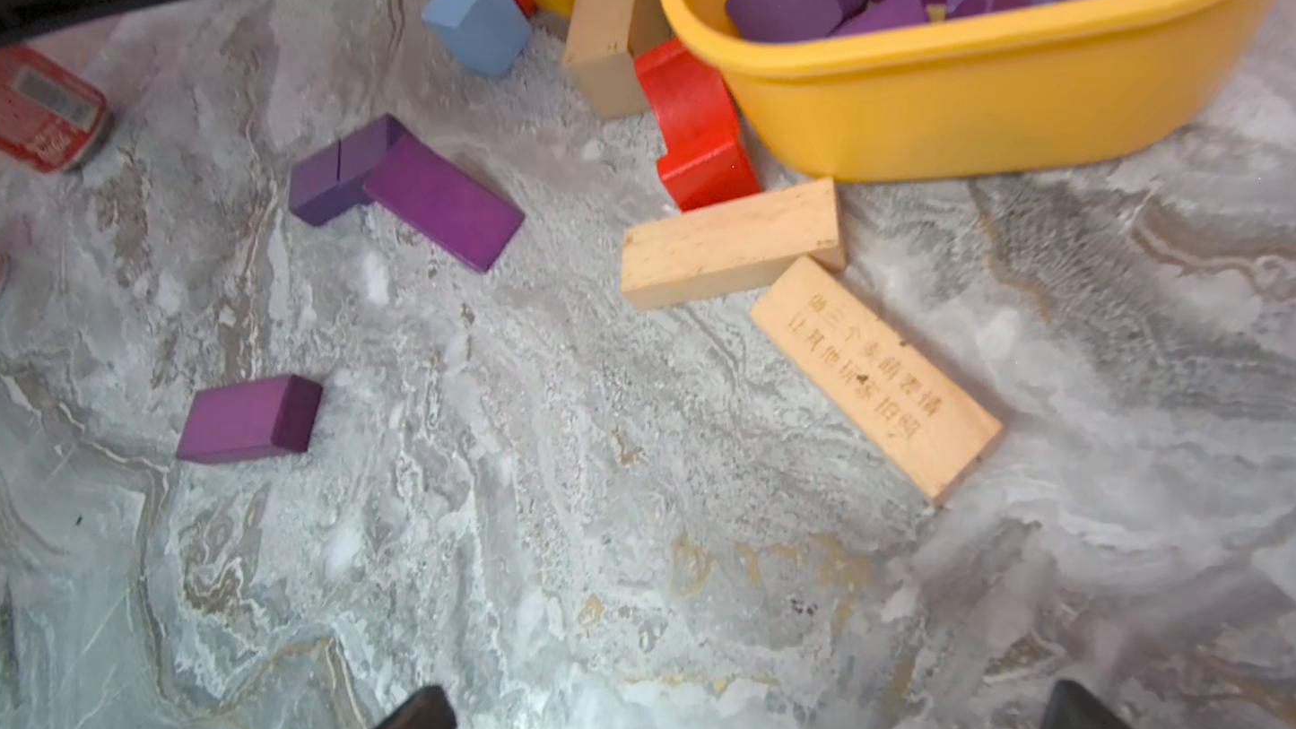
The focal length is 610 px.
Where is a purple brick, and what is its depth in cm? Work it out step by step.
Pixel: (249, 420)
Edge pixels: (244, 382), (254, 458)
Size in pixels = √((254 − 244)² + (458 − 382)²) = 77 px
Physical size ≈ 3.3 cm
Depth = focal length × physical size ÷ size in pixels = 610 × 3.3 ÷ 77 = 26.1 cm
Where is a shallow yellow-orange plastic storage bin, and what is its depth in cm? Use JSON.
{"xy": [1056, 84], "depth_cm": 14.4}
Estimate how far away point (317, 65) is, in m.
0.360
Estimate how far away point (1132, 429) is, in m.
0.153
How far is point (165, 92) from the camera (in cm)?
41.8
